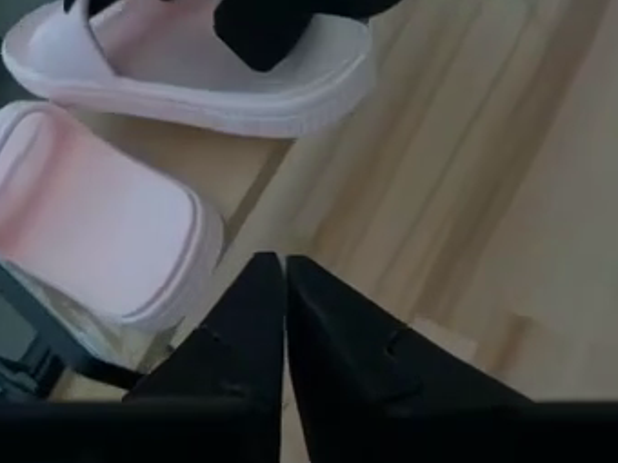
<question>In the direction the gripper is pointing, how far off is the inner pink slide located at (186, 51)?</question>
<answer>244 millimetres along the approach axis.</answer>
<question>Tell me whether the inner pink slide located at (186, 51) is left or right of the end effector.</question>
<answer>I'd say left.</answer>
